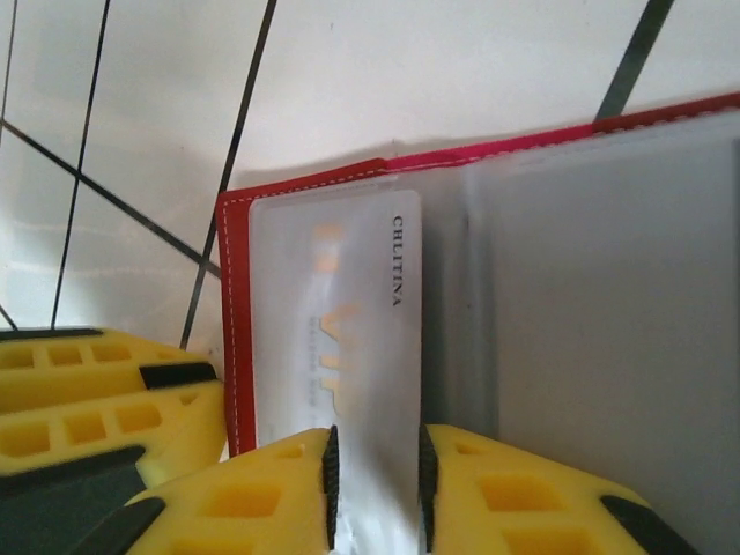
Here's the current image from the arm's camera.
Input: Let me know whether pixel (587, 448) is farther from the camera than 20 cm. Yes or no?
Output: no
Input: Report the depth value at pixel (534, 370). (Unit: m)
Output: approximately 0.090 m
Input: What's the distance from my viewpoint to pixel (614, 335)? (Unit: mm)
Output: approximately 82 mm
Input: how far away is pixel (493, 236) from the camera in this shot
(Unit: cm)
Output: approximately 9.5 cm
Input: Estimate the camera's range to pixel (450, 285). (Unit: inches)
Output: approximately 3.9 in
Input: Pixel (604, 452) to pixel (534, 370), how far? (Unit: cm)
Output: approximately 1.9 cm
